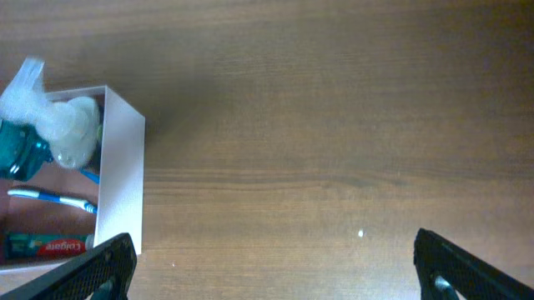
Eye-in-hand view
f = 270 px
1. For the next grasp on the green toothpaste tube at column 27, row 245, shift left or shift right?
left
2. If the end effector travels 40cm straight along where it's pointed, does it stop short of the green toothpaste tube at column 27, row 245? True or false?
false
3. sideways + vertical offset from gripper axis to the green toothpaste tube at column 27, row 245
30.4cm left / 18.3cm down
